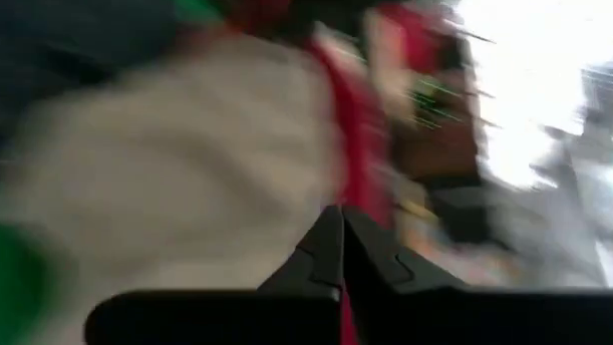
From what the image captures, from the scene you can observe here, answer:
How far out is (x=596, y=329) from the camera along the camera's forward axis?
3.6 centimetres

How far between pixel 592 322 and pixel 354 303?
5.6 cm

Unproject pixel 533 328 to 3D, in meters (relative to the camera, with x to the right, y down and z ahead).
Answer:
(0.025, 0.017, 0.036)

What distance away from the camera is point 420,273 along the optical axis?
62 millimetres

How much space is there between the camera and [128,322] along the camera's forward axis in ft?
0.11

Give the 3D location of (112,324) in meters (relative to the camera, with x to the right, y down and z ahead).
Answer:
(-0.021, 0.016, 0.035)

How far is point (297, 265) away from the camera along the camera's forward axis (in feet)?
0.21

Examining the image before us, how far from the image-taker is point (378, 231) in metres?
0.08

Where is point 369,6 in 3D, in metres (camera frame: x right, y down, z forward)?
(0.046, -0.120, 0.234)

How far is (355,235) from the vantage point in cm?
8.0

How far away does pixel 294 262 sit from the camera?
0.07 meters

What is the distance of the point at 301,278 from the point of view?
0.06 m

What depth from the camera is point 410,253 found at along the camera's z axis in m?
0.07
